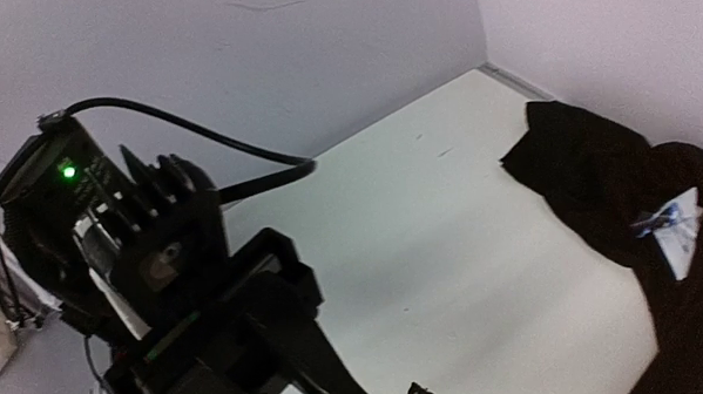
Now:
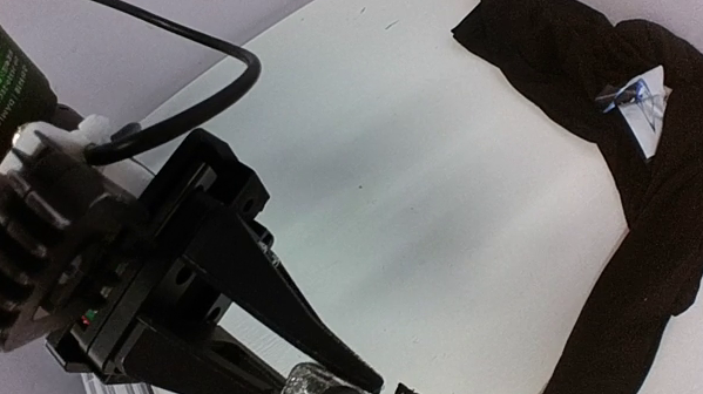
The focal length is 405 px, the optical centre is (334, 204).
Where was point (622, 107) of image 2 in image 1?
[656, 231]
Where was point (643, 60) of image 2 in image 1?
[677, 183]
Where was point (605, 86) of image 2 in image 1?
[640, 212]
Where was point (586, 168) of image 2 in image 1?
[620, 291]
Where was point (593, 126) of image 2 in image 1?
[628, 251]
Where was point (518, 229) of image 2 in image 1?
[551, 353]
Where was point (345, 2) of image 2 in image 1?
[403, 127]
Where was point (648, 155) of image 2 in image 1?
[680, 277]
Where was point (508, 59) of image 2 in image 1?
[551, 187]
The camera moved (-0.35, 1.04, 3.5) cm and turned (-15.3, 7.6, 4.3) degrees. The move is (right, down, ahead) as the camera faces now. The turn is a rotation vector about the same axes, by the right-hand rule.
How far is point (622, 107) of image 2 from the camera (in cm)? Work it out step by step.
Match in image 1: (656, 231)
Lens distortion: too large to triangulate
Depth by eye ≈ 34.4 cm
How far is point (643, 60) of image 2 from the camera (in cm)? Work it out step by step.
Match in image 1: (677, 183)
Lens distortion: too large to triangulate
Depth by eye ≈ 33.2 cm
